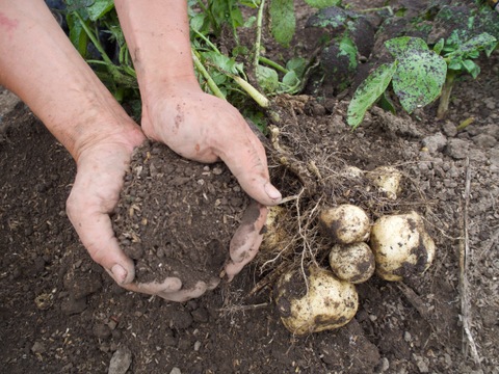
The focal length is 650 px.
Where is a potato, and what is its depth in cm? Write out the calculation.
Position in the image: (314, 301)
Endpoints: (276, 298), (358, 303)
Apparent size = sqrt((358 - 276)**2 + (303 - 298)**2) = 82 px
Real size ~ 8.5 cm
Distance = focal length * real size / apparent size = 650 * 8.5 / 82 = 67.4 cm
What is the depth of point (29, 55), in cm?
70.7
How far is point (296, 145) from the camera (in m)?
0.746
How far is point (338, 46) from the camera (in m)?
0.874
